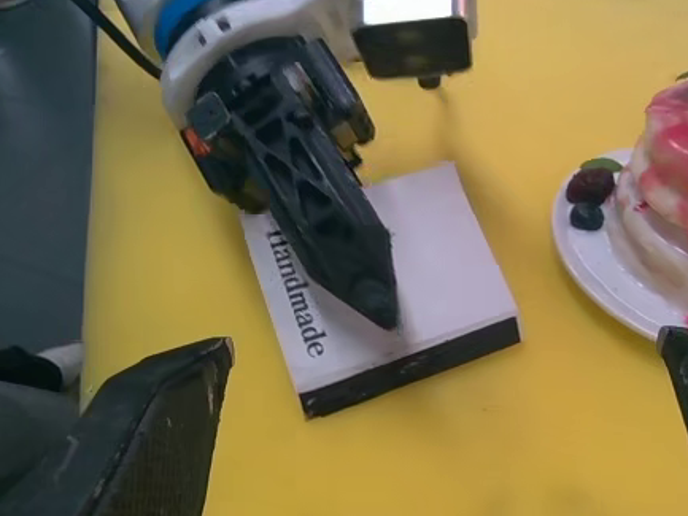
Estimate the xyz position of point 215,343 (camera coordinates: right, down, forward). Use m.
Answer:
(-0.021, 0.014, 0.102)

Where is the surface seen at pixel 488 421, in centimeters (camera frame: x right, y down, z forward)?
(4.7, 5.3, 19.7)

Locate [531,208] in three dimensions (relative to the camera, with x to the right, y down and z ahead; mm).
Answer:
(82, -21, 268)

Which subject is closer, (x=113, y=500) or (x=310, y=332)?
(x=113, y=500)

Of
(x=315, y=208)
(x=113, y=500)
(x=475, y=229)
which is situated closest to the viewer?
(x=113, y=500)

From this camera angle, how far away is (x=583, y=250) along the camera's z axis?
9.25 inches

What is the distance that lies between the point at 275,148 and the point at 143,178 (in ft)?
0.427

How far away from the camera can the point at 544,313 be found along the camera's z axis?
0.230 meters

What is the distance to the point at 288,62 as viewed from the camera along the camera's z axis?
0.189 meters

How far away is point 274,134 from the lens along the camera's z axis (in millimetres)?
177

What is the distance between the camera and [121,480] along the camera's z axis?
0.209 ft

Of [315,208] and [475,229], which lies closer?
[315,208]

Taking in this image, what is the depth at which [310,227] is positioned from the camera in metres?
0.169

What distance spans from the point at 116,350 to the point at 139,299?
2.3cm

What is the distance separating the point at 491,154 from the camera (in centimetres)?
29.2

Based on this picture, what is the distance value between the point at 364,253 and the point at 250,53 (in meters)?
0.075

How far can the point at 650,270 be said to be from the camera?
8.61 inches

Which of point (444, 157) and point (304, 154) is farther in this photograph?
point (444, 157)

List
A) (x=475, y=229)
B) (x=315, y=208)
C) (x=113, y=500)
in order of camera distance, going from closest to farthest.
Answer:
(x=113, y=500)
(x=315, y=208)
(x=475, y=229)

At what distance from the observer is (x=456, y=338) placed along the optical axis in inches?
8.24

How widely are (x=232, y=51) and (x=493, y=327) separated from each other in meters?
0.124

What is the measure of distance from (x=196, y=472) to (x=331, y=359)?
0.384 ft

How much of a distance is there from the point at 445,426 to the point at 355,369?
0.035m
